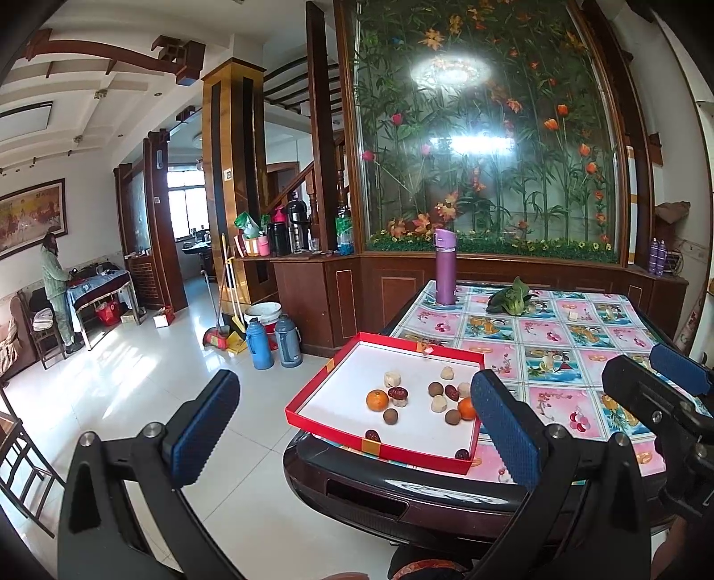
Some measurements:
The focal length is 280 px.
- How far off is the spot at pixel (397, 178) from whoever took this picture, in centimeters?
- Somewhere near 158.0 centimeters.
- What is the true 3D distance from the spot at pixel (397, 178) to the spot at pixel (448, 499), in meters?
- approx 1.658 meters
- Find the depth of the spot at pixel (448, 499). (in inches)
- Estimated at 9.0 inches.
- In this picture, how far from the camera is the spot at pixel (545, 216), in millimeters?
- Looks like 1302 millimeters.
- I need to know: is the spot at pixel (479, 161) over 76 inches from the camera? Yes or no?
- no
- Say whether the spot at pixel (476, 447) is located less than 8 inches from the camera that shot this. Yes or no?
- no
